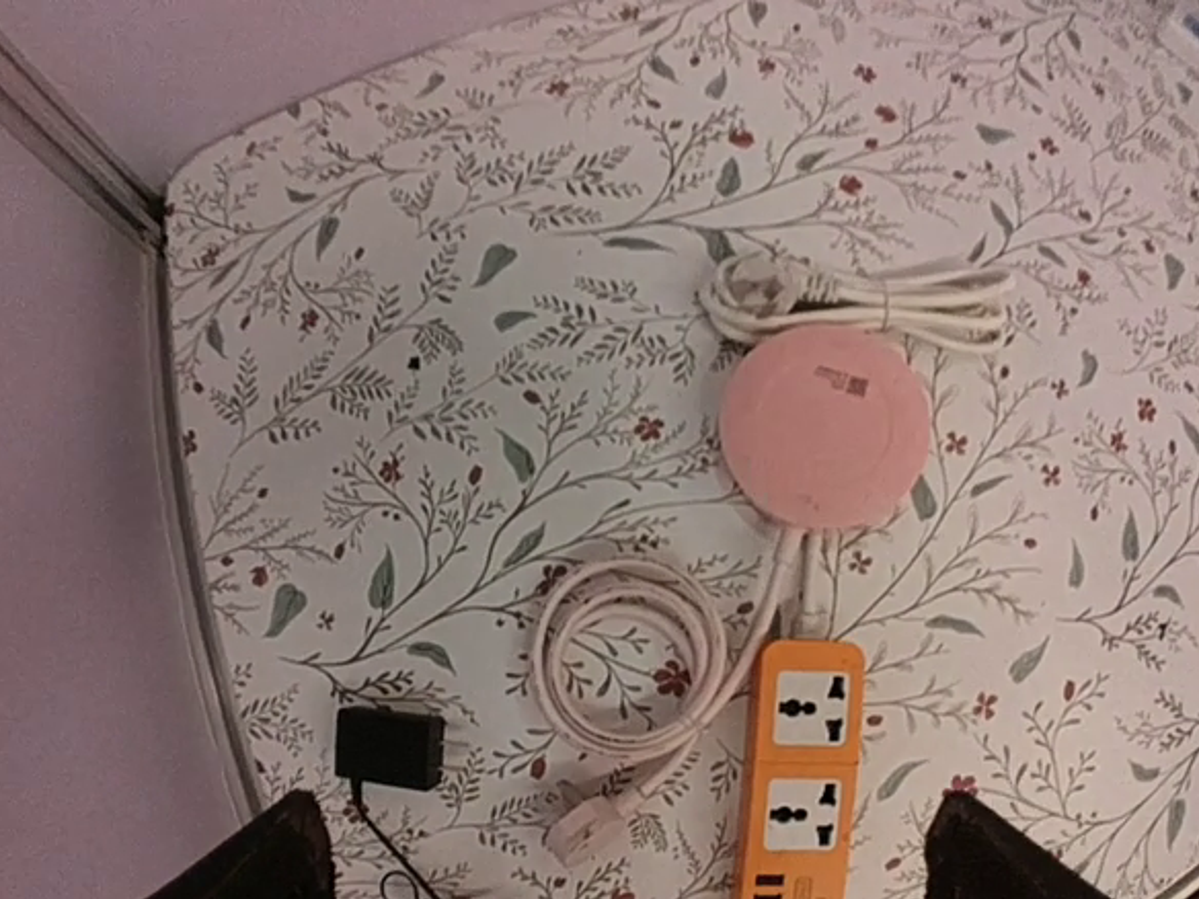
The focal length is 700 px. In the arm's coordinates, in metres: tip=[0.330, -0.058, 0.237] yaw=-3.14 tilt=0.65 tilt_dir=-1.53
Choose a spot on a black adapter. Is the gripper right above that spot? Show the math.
Black adapter: at (382, 748)
Spot straight below the gripper: (643, 697)
Error right in the image ≈ -0.123 m
Error up in the image ≈ -0.028 m
Image right, in the arm's axes = (cos(yaw), sin(yaw)) = (cos(-3.14), sin(-3.14)) = (-1.000, -0.002)
Image up, in the arm's axes = (-sin(yaw), cos(yaw)) = (0.002, -1.000)
Move = error right · image right + error up · image up = -0.123 · (-1.000, -0.002) + (-0.028) · (0.002, -1.000) = (0.123, 0.028) m
New position = tip + move = (0.330, -0.058) + (0.123, 0.028) = (0.453, -0.030) m
Length of the move = √(0.123² + 0.028²) = 0.126 m
Lined up (within 0.02 m)? 0.126 ≥ 0.02, so no
